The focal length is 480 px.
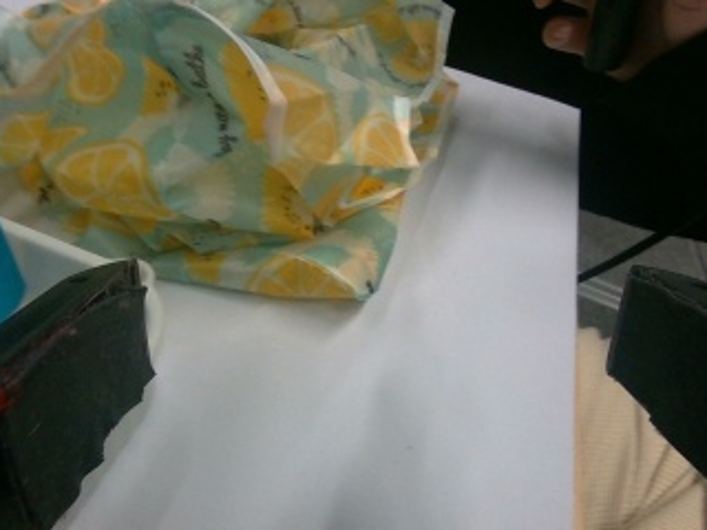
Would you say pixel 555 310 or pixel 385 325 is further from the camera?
pixel 555 310

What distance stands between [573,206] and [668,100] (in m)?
0.086

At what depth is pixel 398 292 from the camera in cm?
22.2

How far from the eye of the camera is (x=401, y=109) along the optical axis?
8.19 inches

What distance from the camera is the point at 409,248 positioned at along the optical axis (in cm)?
24.7

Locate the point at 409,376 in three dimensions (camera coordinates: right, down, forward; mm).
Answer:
(22, 44, 190)

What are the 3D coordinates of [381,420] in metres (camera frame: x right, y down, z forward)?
(0.010, 0.056, 0.174)

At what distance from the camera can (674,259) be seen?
143.6cm

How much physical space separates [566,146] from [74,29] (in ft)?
1.106

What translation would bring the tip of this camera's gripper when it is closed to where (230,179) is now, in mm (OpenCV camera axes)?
(-48, -37, 52)

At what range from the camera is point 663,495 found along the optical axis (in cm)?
24.7

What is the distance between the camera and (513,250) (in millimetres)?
264

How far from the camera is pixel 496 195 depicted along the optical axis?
30.0 centimetres

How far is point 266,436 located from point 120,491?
46mm

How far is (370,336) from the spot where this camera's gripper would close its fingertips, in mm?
90

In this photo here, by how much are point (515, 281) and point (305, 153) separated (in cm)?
13.7

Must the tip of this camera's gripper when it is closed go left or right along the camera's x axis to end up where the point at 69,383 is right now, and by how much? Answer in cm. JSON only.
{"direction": "left", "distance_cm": 4.4}

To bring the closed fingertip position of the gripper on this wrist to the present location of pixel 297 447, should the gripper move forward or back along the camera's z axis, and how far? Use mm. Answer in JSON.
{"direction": "forward", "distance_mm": 46}

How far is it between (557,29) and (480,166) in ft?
0.303

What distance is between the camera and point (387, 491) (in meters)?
0.156

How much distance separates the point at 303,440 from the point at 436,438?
0.158 ft

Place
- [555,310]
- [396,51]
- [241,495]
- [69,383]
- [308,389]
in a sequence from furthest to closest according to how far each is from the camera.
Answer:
[396,51] > [555,310] > [308,389] > [241,495] > [69,383]

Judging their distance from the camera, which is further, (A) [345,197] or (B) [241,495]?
(A) [345,197]

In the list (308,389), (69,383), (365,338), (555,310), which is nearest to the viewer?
(69,383)

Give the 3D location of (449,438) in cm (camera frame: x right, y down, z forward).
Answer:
(3.5, 6.3, 17.5)

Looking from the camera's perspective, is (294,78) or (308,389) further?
(308,389)

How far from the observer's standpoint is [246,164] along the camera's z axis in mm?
163
